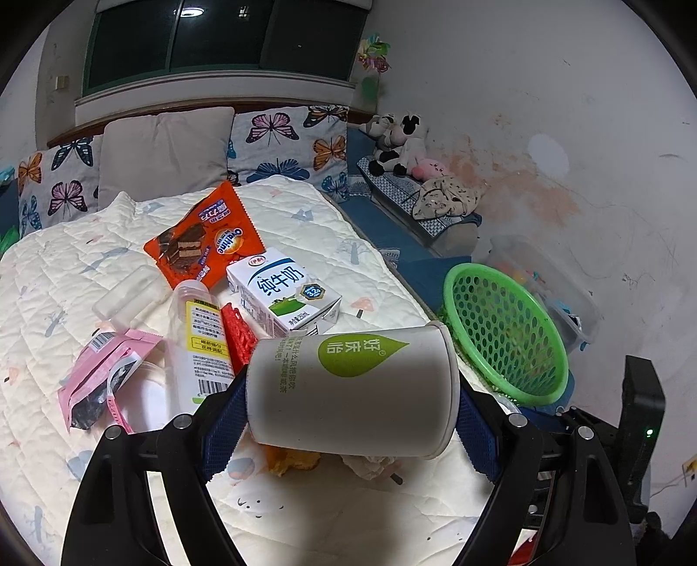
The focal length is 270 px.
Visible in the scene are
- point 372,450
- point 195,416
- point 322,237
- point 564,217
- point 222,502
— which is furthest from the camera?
point 564,217

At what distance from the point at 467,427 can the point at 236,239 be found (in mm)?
260

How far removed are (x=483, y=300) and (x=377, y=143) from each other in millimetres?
1148

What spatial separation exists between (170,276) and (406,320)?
0.262 metres

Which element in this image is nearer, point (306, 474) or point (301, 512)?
point (301, 512)

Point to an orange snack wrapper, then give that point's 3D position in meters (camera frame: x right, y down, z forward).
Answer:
(204,240), at (-0.141, -0.056, 0.235)

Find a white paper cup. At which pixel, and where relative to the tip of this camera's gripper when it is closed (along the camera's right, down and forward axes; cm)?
(348, 383), offset (0.1, -0.3, -3.7)

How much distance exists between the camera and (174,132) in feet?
2.390

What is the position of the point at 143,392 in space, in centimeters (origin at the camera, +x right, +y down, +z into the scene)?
(-17.9, 8.5, 17.5)

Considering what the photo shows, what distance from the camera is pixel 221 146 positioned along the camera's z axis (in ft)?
2.811

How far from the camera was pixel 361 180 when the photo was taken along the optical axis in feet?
4.366

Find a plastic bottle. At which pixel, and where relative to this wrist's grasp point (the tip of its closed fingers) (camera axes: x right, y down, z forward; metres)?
(200, 335), offset (-0.104, -0.007, 0.039)

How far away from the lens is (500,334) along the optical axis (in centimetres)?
48.5

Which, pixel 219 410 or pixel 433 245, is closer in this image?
pixel 219 410

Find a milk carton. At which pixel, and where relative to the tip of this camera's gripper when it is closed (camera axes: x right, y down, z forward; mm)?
(283,296), offset (-58, -35, 108)

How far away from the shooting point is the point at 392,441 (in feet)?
0.300

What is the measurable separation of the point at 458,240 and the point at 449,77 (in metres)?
0.867

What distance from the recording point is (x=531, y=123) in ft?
2.269

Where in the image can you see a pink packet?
(104, 375)

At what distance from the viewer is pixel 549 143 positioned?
66.0 cm

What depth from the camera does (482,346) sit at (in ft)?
1.708

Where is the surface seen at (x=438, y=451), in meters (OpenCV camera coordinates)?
(0.038, 0.065, 0.095)
